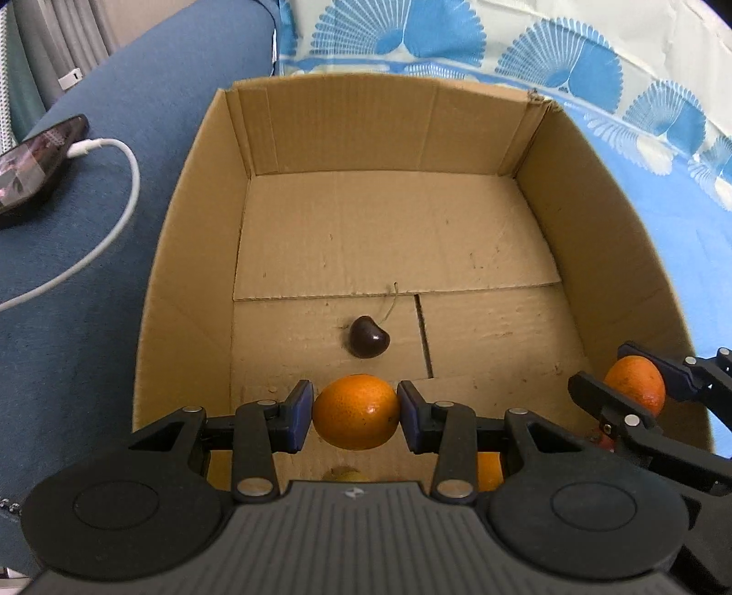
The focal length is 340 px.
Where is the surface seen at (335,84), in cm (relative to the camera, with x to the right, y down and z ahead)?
(-1.7, -16.4, 21.4)

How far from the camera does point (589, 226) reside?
211 millimetres

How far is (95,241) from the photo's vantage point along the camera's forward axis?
0.440ft

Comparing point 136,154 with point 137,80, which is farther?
point 137,80

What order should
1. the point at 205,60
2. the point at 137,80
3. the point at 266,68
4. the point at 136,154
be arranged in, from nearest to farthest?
the point at 136,154 < the point at 137,80 < the point at 205,60 < the point at 266,68

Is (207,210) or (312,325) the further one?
(312,325)

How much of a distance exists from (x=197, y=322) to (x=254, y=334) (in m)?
0.058

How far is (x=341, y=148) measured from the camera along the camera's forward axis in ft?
0.882

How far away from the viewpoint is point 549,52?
1.210 ft

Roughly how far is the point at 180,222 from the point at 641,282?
0.274 m

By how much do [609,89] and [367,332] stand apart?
2.079 feet

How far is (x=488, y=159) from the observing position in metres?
0.284

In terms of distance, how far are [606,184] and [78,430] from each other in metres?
0.355

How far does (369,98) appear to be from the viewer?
0.742 feet

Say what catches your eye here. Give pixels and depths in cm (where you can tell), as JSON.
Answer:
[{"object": "dark cherry", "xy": [369, 342], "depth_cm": 20.9}, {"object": "phone", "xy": [32, 169]}, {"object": "white cable", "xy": [114, 228]}, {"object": "open cardboard box", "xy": [197, 238], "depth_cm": 17.3}, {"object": "orange", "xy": [356, 410], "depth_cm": 12.4}]

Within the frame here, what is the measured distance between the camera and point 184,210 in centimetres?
15.6

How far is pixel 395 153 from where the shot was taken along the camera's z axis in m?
0.277

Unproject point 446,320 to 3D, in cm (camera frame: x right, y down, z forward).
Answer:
(6.3, 1.1, 23.5)
